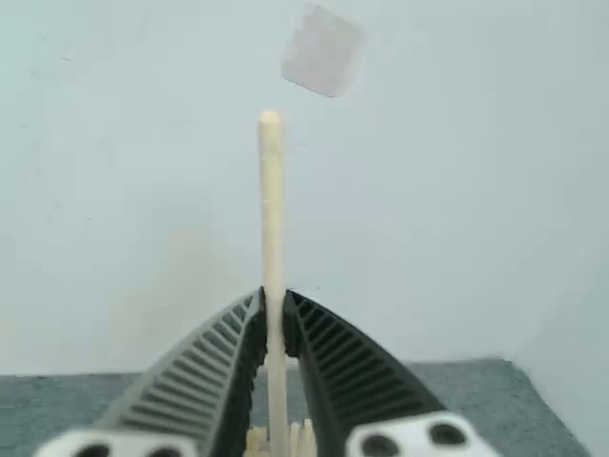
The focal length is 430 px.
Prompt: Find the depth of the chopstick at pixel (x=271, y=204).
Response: 12.5 cm

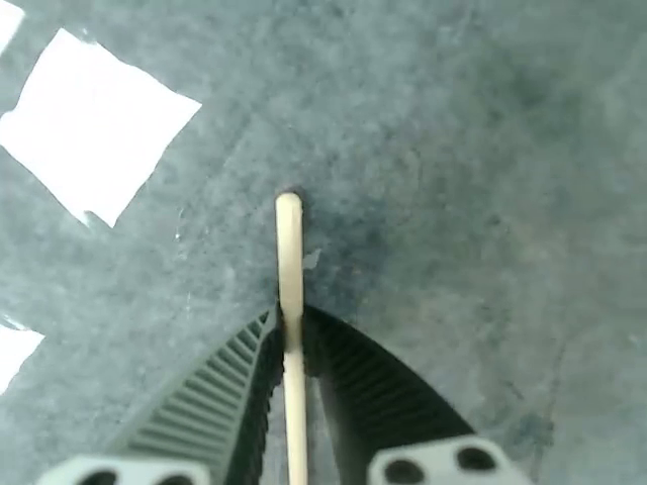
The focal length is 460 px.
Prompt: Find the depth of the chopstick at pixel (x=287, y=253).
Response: 11.2 cm

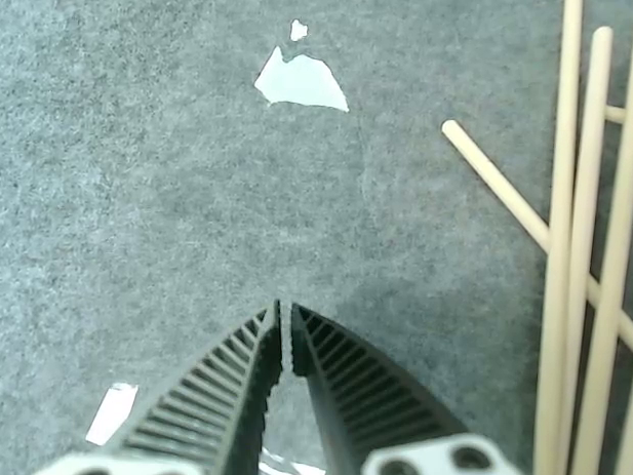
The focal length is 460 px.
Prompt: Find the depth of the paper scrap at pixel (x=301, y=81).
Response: 18.4 cm

